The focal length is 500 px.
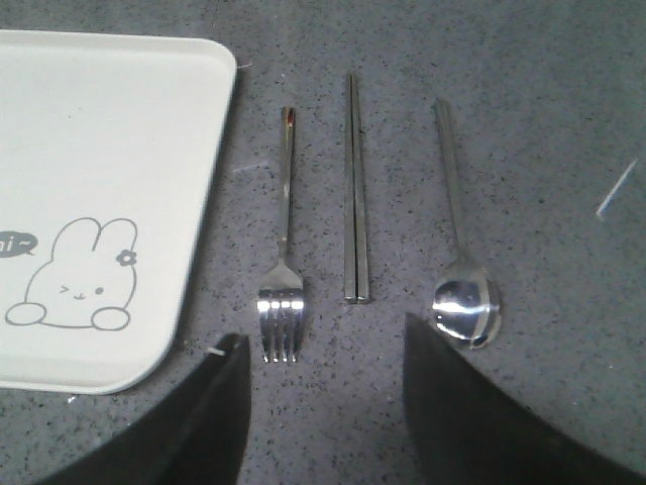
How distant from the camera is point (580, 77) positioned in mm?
373

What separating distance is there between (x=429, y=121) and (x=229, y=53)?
6.09 inches

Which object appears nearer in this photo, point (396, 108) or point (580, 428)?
point (580, 428)

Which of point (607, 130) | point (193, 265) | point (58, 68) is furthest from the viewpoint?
point (58, 68)

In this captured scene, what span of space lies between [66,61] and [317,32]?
0.195m

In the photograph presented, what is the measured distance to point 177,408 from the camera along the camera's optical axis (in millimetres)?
80

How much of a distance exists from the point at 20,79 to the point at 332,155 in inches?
9.52

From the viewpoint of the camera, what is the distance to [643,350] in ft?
0.852

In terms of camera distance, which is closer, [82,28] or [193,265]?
[193,265]

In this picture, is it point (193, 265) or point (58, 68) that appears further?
point (58, 68)

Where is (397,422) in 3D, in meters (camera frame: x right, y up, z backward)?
(0.037, -0.093, -0.242)

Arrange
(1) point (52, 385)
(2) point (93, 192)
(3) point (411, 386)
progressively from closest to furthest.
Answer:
(3) point (411, 386)
(1) point (52, 385)
(2) point (93, 192)

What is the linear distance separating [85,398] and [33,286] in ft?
0.245

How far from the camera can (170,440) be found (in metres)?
0.072

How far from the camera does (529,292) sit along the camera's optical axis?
0.278 metres

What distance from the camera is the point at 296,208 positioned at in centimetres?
31.1

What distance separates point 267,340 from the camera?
262 millimetres

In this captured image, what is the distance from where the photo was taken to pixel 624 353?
0.259 meters

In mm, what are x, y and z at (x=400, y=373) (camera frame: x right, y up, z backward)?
(41, -73, -254)

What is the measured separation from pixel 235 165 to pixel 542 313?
0.206 metres

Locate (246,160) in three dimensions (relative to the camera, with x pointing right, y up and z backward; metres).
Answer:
(-0.049, 0.047, -0.332)

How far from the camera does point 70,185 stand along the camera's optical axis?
0.319 m

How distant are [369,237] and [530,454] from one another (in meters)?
0.233
